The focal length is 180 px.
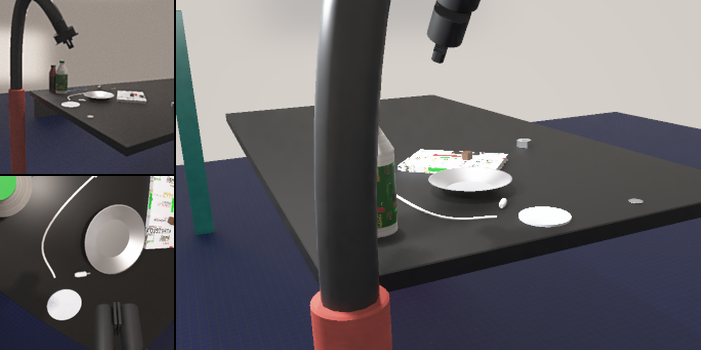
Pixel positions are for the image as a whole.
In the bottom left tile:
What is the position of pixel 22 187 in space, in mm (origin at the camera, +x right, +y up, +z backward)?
(-69, 79, -170)

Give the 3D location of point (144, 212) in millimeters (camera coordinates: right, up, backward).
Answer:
(144, 129, -424)

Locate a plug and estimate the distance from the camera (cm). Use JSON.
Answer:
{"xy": [81, 273], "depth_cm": 39.9}

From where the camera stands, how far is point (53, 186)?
322mm

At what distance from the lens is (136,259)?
431mm

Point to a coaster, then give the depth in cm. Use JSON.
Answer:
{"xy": [64, 304], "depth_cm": 41.5}

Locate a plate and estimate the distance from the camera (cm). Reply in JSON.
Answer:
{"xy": [115, 239], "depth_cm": 41.1}

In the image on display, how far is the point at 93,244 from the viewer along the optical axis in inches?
15.29

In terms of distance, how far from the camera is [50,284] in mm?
389

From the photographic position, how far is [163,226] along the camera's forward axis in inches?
17.60

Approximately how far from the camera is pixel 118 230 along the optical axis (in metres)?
0.407

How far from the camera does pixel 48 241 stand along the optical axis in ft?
1.168

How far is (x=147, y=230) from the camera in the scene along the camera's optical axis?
435 millimetres

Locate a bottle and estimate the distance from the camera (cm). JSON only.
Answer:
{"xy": [3, 187], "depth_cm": 13.3}
